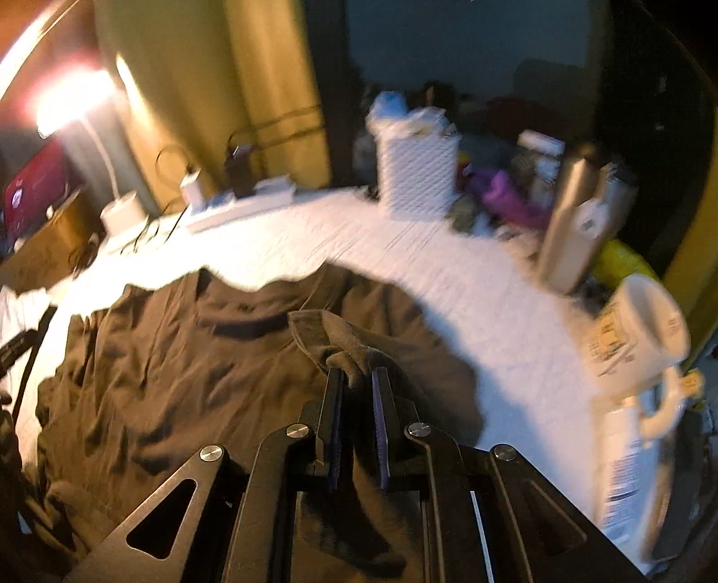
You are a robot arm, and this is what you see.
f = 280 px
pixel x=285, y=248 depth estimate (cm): 33.5
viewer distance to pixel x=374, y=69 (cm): 28.8
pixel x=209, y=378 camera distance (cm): 21.0
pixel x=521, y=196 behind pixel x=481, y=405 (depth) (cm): 11.1
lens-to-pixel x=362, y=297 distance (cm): 25.5
